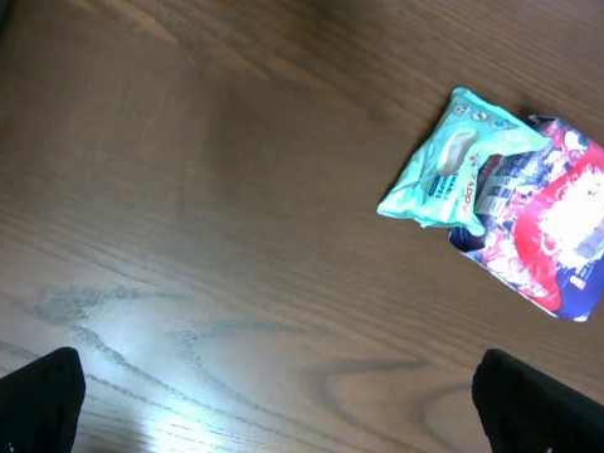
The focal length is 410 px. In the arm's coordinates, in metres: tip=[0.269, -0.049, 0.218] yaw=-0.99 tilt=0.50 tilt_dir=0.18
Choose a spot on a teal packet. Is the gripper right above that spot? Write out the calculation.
Teal packet: at (478, 132)
Where the gripper would land: (215, 269)
Gap right in the image ≈ 0.191 m
Gap up in the image ≈ 0.108 m
Image right, in the arm's axes = (cos(yaw), sin(yaw)) = (cos(-0.99), sin(-0.99)) = (0.549, -0.836)
Image up, in the arm's axes = (-sin(yaw), cos(yaw)) = (0.836, 0.549)
Move = gap right · image right + gap up · image up = 0.191 · (0.549, -0.836) + 0.108 · (0.836, 0.549) = (0.195, -0.100) m
Goal = tip + move = (0.269, -0.049) + (0.195, -0.100) = (0.464, -0.149) m
Distance to move = √(0.195² + (-0.100)²) = 0.219 m
Lined up (within 0.02 m)? 0.219 ≥ 0.02, so no
